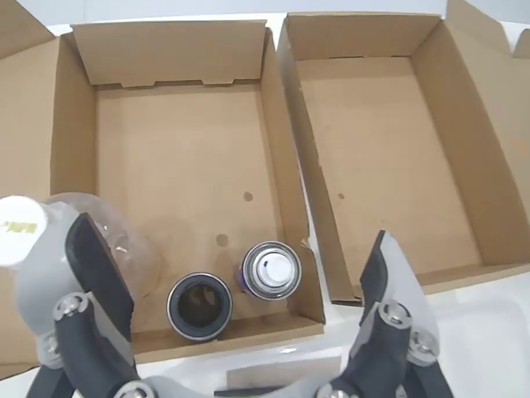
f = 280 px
[request] Which object, the white cap located at 12,238 or the spray can located at 271,269, has more distance to the camera?
[reply] The spray can.
[request] I need the width of the spray can located at 271,269.
[reply] Around 44 millimetres.
